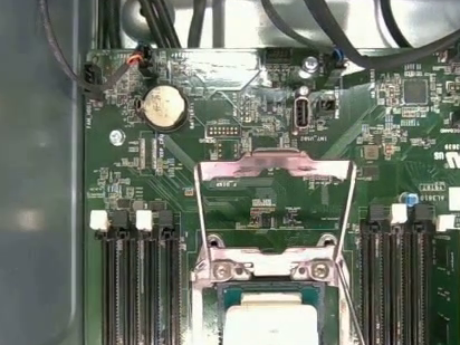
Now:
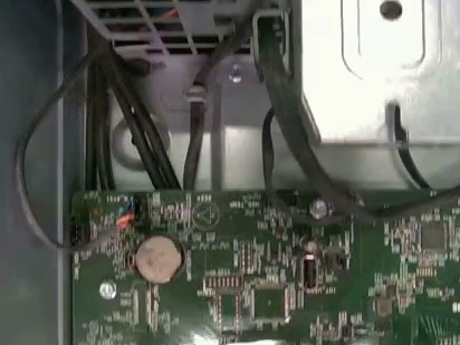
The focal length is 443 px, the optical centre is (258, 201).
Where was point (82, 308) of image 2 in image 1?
[93, 155]
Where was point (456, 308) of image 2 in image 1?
[437, 156]
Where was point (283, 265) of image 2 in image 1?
[277, 115]
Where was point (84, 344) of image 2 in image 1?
[95, 188]
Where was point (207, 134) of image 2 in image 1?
[208, 7]
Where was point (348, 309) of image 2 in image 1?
[338, 155]
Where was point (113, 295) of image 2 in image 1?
[122, 142]
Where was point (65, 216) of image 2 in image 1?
[79, 67]
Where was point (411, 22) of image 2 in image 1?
out of view
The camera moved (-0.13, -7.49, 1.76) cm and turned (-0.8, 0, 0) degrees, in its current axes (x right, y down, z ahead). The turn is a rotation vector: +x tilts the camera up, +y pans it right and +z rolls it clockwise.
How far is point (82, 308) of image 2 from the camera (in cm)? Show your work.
Match in image 1: (93, 155)
Lens distortion: small
Without the rotation = (93, 155) rotated by (0.8, 0, 0) degrees = (93, 149)
Parallax in y = 149 - 308 = -159 px
Pixels from centre = 149 - 201 = -52 px
Depth = (focal length × move down - pixels from centre × move ahead) / parallax = (443 × (-7.49) - (-52) × 1.76) / (-159) = (-3318.07 - (-91.52)) / (-159) = -3226.55 / (-159) = 20.3 cm
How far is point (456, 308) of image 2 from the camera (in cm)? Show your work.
Match in image 1: (437, 156)
Lens distortion: small
Without the rotation = (437, 156) rotated by (0.8, 0, 0) degrees = (437, 150)
Parallax in y = 150 - 308 = -158 px
Pixels from centre = 150 - 201 = -51 px
Depth = (focal length × move down - pixels from centre × move ahead) / parallax = (443 × (-7.49) - (-51) × 1.76) / (-158) = (-3318.07 - (-89.76)) / (-158) = -3228.31 / (-158) = 20.4 cm
